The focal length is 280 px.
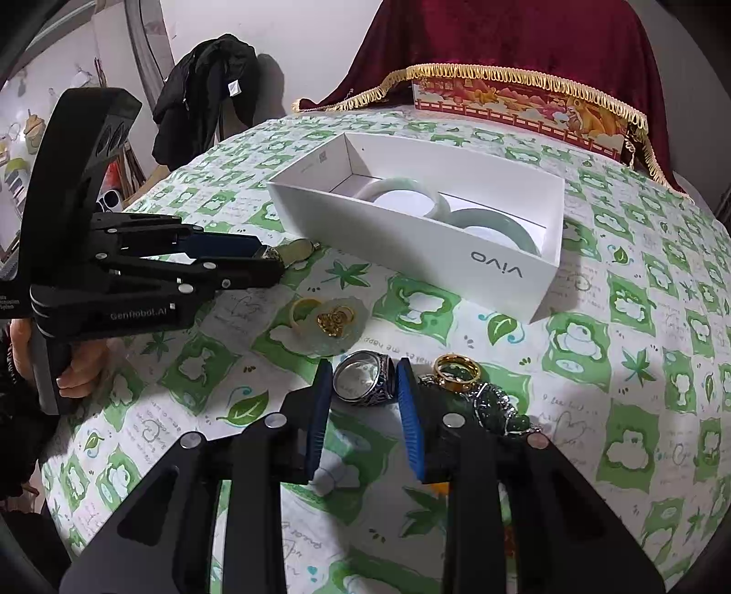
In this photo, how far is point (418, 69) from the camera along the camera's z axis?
36.7cm

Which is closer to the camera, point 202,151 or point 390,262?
point 390,262

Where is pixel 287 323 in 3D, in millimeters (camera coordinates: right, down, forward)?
(-42, 13, 151)

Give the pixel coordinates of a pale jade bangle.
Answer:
(393, 188)

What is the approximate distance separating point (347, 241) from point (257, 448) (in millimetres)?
135

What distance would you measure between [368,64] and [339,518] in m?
0.619

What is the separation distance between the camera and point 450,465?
2.43 inches

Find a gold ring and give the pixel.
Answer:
(455, 368)

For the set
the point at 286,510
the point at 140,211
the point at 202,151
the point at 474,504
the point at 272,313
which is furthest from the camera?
the point at 202,151

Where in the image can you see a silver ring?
[363, 377]

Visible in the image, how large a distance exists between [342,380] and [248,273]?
0.079 metres

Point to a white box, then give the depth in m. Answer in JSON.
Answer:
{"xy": [411, 247], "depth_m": 0.145}

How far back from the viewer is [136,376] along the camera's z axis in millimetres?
134

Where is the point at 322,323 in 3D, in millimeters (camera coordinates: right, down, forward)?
(-21, 13, 145)

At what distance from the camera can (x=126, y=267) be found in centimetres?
9.5

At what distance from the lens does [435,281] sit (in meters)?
0.153

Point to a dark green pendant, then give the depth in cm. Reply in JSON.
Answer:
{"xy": [498, 407], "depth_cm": 10.4}

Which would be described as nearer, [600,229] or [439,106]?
[600,229]

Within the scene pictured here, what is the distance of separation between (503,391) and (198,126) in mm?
1151

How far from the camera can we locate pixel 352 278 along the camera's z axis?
167 millimetres

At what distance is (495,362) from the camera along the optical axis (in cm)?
12.1

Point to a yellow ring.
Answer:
(304, 313)

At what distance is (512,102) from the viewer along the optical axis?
1.086 feet
